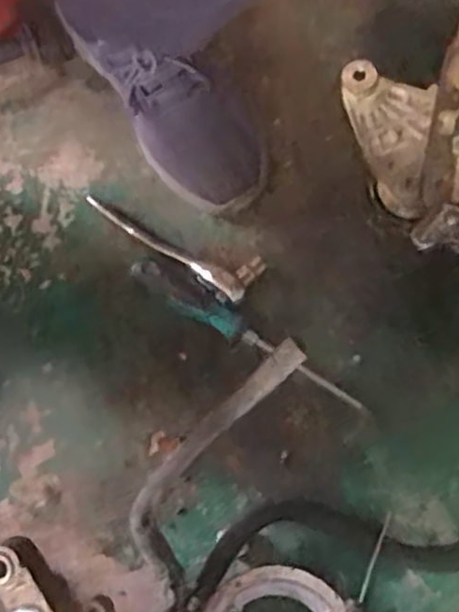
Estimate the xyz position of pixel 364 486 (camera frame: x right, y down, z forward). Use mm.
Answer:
(106, 142, 571)

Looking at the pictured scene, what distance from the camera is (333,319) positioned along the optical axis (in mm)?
610

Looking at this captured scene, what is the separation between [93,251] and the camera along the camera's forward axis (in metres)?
0.655

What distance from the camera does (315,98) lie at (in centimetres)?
68.0

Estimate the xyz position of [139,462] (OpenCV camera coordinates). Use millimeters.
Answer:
(-73, 127, 596)

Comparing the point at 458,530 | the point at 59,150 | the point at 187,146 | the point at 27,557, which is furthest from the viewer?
the point at 59,150

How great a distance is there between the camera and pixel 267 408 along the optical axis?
0.604m

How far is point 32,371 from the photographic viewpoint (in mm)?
623

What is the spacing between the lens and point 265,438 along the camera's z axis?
0.597 meters

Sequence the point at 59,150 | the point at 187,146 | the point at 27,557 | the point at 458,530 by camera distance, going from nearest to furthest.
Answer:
the point at 27,557 → the point at 458,530 → the point at 187,146 → the point at 59,150

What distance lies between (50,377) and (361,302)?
10.65 inches

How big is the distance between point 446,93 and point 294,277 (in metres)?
0.185

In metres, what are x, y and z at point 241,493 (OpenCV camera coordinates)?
(0.010, 0.152, 0.587)

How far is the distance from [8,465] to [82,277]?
0.172 m

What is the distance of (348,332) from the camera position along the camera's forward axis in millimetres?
608

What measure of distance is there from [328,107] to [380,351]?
0.766 ft

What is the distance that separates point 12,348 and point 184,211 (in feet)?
0.624

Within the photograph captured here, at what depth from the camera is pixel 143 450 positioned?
1.964 ft

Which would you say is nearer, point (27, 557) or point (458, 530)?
point (27, 557)

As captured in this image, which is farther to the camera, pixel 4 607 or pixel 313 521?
pixel 313 521

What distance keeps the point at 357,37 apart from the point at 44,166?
0.312 m

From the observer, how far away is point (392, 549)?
1.812ft

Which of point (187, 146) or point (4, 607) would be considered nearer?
point (4, 607)
